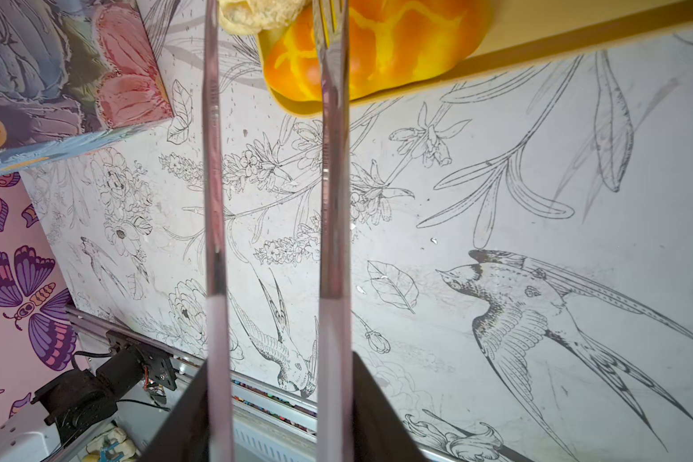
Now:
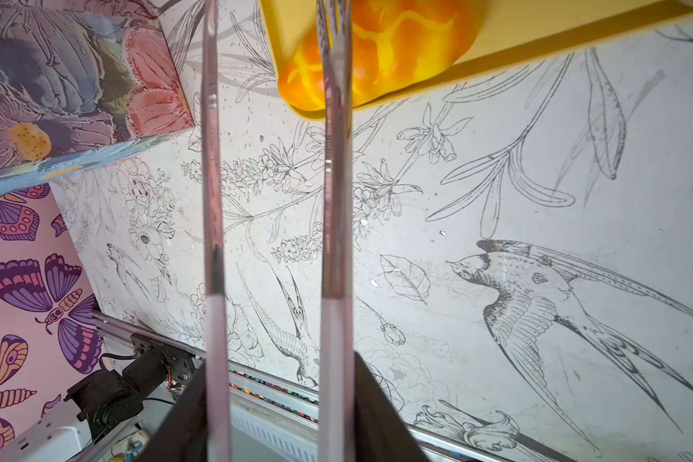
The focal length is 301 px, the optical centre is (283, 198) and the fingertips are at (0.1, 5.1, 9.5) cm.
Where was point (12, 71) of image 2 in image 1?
out of view
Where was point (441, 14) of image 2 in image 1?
[449, 8]
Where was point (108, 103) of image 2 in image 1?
[75, 89]
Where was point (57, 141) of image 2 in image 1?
[14, 131]
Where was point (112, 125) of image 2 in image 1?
[80, 113]
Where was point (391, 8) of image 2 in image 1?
out of view
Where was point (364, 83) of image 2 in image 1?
[358, 77]
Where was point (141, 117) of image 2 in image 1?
[114, 106]
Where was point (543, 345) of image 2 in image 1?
[532, 359]
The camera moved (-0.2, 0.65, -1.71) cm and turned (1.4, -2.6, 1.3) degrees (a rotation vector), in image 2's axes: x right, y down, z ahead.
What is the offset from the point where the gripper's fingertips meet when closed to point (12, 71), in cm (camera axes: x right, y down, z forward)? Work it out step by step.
In image 1: out of view, so can't triangulate
Depth by eye ~ 21.7 cm
Right of the camera ~ -19.6 cm
Down from the camera ~ -8.6 cm
From the fingertips = (right, down, depth) - fingertips = (-19.6, -8.6, 21.7) - (0.1, 5.1, 9.5) = (-19.7, -13.7, 12.2) cm
Between the fingers? no
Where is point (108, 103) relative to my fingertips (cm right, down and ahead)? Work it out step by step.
In image 1: (75, 89)
Lens distortion: small
With the camera's turn undone = (75, 89) rotated by (-1.4, 2.6, -1.3) degrees = (94, 105)
Shift in x = 94 - 108 = -14 px
Pixels from centre = 94 - 283 = -189 px
Depth = (focal length * move right - pixels from centre * move ahead) / shift = (301 * (-0.2) - (-189) * (-1.71)) / (-14) = (-60.2 - 323.19) / (-14) = -383.39 / (-14) = 27.4 cm
Right of the camera ~ -16.0 cm
Down from the camera ~ -8.1 cm
From the fingertips = (right, down, depth) - fingertips = (-16.0, -8.1, 27.4) - (0.1, 5.1, 9.5) = (-16.1, -13.2, 17.9) cm
Between the fingers? no
